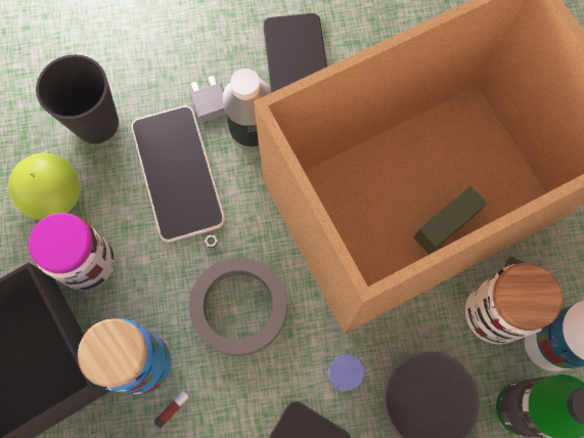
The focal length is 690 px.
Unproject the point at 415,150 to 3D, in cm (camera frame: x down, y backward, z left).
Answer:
(-8.2, -82.6, -14.9)

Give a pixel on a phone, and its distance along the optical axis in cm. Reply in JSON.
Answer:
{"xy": [177, 174], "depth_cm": 81.3}

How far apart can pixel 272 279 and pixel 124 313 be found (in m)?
0.17

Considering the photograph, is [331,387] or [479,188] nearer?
[331,387]

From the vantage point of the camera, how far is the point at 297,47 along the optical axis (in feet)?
2.82

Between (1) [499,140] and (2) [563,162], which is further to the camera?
(1) [499,140]

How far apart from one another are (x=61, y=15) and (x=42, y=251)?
34.9cm

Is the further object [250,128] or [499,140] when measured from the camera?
[499,140]

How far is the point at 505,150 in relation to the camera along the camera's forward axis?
2.708 ft

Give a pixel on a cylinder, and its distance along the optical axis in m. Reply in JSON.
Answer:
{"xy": [346, 373], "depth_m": 0.722}

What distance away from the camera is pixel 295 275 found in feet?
2.58

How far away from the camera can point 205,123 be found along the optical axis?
84.0 cm

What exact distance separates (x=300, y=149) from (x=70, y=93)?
0.927 ft

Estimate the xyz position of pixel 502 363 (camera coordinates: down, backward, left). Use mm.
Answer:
(160, -759, -233)

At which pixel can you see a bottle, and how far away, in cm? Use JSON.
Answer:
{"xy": [242, 107], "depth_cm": 73.3}

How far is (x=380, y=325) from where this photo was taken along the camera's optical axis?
771 mm

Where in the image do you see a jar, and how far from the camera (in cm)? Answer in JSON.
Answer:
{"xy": [72, 252], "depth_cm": 69.4}

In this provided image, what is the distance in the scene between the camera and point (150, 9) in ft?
2.90

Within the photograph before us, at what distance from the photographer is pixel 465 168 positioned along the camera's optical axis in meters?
0.82

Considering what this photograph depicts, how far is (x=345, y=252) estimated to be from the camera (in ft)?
1.87

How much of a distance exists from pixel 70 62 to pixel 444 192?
45.0cm
